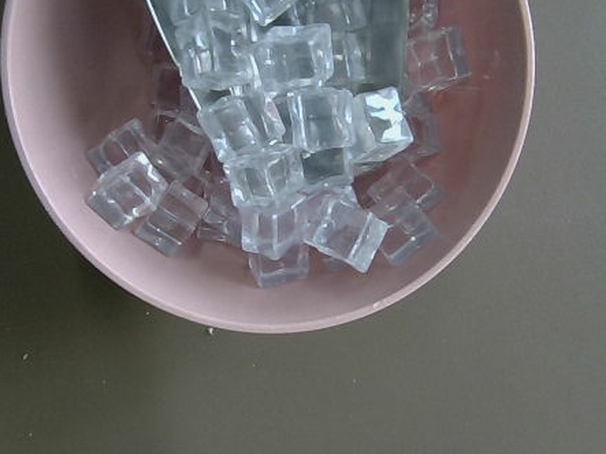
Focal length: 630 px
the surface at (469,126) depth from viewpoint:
28.1 cm
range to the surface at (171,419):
34.4 cm
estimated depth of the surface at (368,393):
35.3 cm
